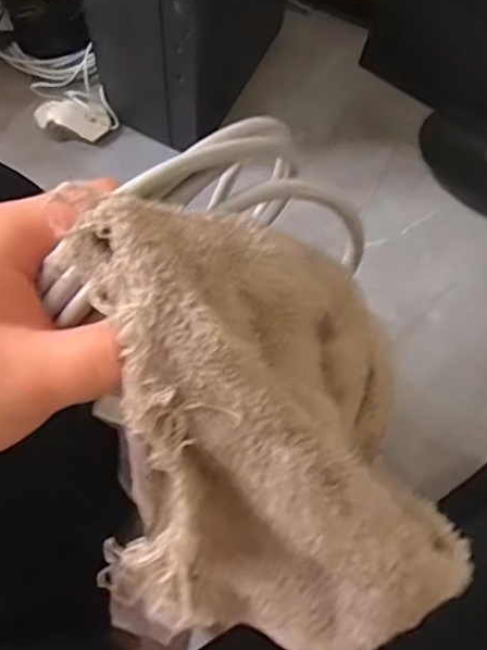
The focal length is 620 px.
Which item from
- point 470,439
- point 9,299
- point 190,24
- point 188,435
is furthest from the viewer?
point 470,439

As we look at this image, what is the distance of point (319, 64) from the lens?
917 mm

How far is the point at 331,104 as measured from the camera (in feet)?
3.09

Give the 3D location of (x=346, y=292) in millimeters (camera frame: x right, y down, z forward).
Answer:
(31, -10, 194)

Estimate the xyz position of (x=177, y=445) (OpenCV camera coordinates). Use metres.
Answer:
(-0.016, 0.028, 0.154)

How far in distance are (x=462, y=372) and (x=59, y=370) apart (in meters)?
0.78

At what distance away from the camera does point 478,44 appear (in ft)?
2.93

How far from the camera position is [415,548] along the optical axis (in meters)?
0.17

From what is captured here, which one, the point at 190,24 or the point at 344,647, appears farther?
the point at 190,24

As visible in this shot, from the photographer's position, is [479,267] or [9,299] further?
[479,267]

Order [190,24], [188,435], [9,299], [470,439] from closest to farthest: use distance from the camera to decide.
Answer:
1. [188,435]
2. [9,299]
3. [190,24]
4. [470,439]

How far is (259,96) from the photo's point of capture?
92.7 centimetres

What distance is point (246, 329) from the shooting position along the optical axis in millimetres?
165

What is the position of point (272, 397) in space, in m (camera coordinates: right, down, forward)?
(0.006, 0.016, 0.152)

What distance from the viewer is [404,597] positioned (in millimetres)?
174

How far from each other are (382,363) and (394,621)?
0.07m

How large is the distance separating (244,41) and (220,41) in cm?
11.0

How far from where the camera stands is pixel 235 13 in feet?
2.28

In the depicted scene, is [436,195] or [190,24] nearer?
[190,24]

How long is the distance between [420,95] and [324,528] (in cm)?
91.2

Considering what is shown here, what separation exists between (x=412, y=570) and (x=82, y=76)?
33.69 inches

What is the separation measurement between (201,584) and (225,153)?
13.0 centimetres

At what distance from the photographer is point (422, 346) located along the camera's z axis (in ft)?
2.87
